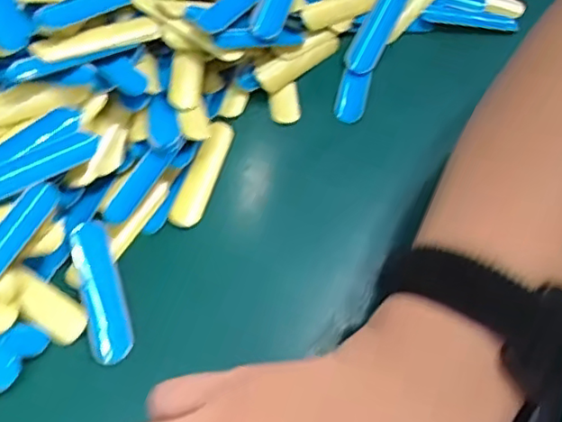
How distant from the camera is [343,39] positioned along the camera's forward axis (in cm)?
36.3

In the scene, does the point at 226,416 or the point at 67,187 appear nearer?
the point at 226,416

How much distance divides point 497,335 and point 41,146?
0.20 meters

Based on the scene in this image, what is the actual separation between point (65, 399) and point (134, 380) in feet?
0.09

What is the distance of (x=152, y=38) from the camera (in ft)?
0.97

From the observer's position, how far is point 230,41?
0.31m

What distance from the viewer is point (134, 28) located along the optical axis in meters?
0.29

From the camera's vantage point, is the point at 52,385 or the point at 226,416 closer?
the point at 226,416

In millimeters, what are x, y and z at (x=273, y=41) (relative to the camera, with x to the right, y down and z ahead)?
(-4, -90, 322)

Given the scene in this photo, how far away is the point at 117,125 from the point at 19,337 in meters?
0.10

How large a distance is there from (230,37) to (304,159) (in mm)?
79

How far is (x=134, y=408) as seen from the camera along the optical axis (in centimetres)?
25.3

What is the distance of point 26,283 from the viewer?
25.8 centimetres

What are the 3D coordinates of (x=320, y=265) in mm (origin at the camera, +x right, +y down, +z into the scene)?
(21, 29, 330)

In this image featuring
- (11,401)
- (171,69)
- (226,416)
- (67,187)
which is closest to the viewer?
(226,416)

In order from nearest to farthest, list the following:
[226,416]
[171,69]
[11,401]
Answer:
1. [226,416]
2. [11,401]
3. [171,69]

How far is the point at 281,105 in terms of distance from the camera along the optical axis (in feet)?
1.07

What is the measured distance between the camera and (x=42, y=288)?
0.26 m

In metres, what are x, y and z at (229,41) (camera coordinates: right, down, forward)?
(-0.026, -0.087, 0.307)

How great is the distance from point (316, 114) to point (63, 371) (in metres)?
0.18

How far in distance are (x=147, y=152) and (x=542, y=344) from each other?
183 mm

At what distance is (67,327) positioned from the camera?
0.26 metres
